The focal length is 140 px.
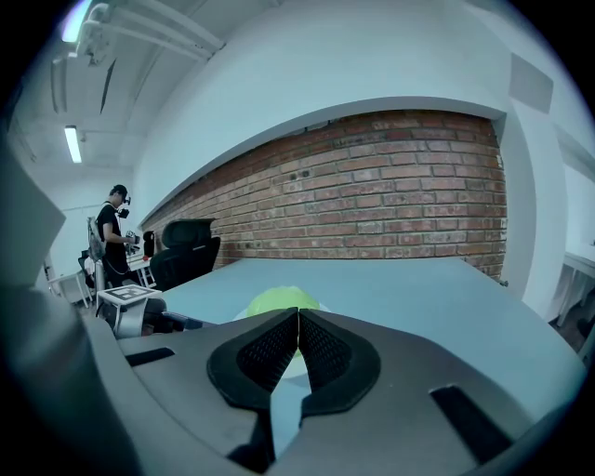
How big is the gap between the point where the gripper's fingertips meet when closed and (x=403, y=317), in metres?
0.297

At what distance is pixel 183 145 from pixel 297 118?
1091 millimetres

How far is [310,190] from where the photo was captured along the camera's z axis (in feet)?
2.176

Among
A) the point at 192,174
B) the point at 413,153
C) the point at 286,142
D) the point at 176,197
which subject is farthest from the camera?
the point at 176,197

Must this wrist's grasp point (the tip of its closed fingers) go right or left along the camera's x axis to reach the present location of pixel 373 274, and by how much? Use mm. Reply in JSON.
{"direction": "right", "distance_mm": 276}

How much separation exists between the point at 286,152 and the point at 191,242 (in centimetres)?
69.5

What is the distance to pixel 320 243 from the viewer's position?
0.687 m

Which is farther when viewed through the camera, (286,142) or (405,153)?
(286,142)

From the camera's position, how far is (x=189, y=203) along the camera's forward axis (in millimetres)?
1142

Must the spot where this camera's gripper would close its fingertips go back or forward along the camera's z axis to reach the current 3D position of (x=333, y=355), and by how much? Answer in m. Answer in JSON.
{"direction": "back", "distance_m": 0.042}

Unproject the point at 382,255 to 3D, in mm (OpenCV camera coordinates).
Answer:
(376, 76, 574)

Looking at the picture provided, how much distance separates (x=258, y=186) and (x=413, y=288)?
85.3 cm

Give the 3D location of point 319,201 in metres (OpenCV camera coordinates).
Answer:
(0.099, -0.177, 0.654)

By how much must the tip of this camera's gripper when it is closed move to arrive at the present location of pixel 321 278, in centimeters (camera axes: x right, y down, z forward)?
(9.0, 9.6, 39.7)

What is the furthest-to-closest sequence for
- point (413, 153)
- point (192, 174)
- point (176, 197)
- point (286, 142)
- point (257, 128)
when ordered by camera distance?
point (176, 197) > point (192, 174) > point (286, 142) > point (257, 128) > point (413, 153)

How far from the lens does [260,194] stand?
0.784m

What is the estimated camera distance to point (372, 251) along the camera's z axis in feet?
1.938

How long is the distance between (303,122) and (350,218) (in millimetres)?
492

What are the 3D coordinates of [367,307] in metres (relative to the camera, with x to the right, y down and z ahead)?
(0.171, 0.172, 0.308)

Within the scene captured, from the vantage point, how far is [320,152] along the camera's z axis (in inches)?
23.98

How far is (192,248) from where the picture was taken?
25.79 inches

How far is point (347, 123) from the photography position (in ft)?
1.730

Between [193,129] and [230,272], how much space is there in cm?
115.5

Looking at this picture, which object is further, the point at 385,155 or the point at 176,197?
the point at 176,197

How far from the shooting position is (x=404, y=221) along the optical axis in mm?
513

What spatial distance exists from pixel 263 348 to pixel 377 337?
0.063 metres

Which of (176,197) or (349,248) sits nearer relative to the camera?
(349,248)
